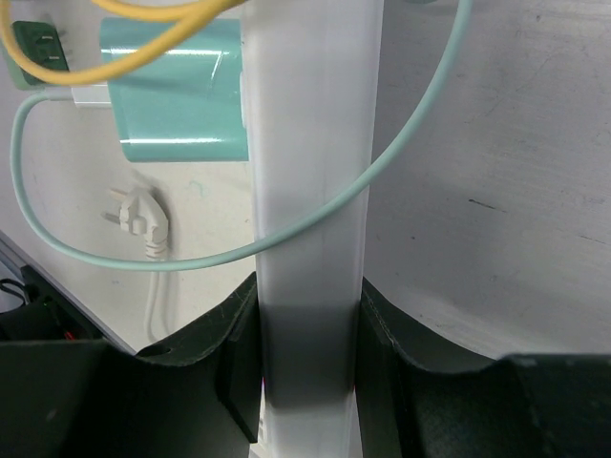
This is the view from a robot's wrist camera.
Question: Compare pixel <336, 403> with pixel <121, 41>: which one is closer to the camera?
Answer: Pixel <121, 41>, by the look of it.

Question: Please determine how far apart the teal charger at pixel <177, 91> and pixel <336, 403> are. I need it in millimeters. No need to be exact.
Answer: Close to 106 mm.

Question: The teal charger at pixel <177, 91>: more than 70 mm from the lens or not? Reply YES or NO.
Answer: YES

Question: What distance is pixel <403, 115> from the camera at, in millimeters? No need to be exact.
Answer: Looks like 142 mm.

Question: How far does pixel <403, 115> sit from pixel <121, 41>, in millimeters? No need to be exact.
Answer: approx 96 mm

